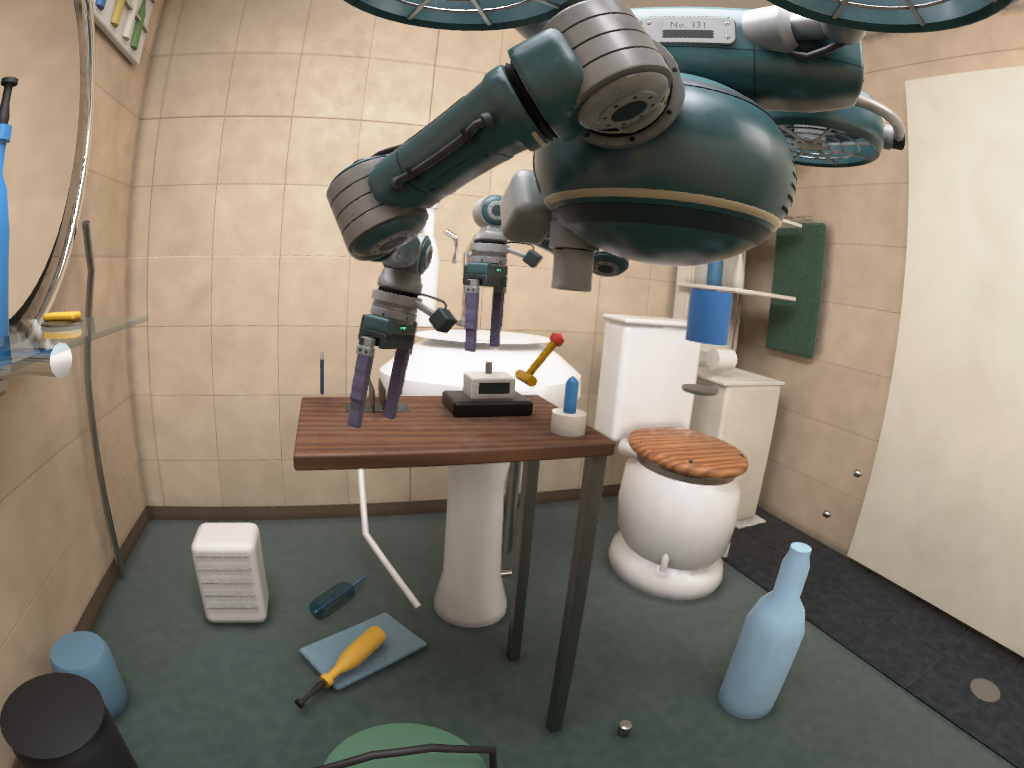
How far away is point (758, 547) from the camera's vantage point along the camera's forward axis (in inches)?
88.62

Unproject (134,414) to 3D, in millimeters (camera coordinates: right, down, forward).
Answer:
(-1667, 135, 1898)

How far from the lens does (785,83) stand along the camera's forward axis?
0.419 m

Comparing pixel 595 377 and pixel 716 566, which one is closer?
pixel 716 566

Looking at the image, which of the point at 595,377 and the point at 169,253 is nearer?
the point at 169,253

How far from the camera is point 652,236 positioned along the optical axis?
0.464 m

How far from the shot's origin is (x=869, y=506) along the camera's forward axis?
6.401 feet

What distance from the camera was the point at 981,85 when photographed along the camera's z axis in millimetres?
1243

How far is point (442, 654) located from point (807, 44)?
170.2 centimetres

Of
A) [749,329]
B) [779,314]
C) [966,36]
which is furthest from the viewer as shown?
[749,329]

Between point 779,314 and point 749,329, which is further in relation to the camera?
point 749,329

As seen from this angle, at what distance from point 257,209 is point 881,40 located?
302.1cm

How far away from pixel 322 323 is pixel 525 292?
93.2 centimetres

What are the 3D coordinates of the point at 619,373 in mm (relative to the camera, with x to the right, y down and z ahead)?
(434, -42, 2088)

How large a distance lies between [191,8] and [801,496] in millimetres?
3802

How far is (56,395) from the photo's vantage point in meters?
1.193

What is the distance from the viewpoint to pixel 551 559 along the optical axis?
2.137 meters

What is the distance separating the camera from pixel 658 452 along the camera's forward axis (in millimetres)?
1867

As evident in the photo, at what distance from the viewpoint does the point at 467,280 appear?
33.47 inches

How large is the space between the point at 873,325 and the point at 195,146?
3109 millimetres

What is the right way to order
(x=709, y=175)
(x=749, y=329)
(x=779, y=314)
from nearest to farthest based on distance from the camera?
1. (x=709, y=175)
2. (x=779, y=314)
3. (x=749, y=329)

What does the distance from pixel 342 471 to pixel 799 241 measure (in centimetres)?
253.1

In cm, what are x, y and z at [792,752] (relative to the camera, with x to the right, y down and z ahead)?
(77.4, 101.6, 104.9)
